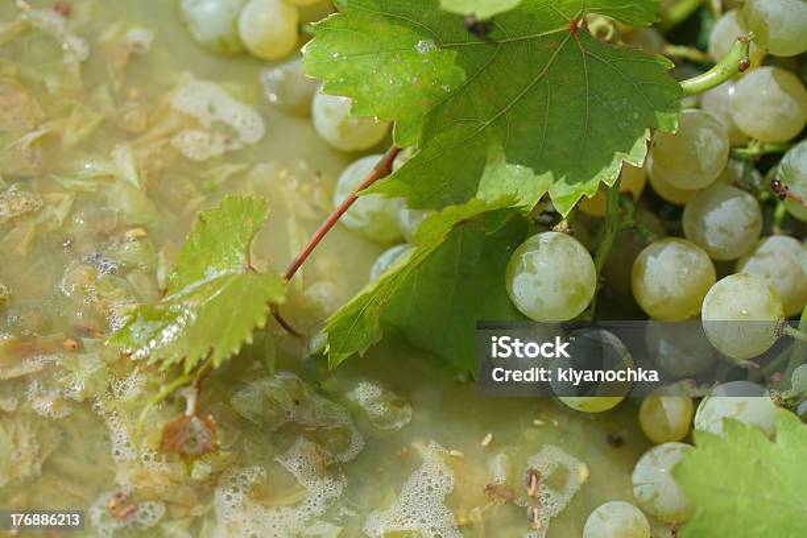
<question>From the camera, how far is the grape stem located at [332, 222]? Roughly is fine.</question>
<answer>267 mm</answer>
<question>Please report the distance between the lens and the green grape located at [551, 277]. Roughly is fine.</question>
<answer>256 mm</answer>
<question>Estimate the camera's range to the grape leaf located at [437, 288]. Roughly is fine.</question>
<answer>274 mm</answer>
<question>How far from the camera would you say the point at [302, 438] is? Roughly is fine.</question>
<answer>266 mm</answer>
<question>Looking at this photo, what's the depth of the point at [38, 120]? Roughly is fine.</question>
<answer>281 mm</answer>
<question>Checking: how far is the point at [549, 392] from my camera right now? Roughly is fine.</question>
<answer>277 mm</answer>
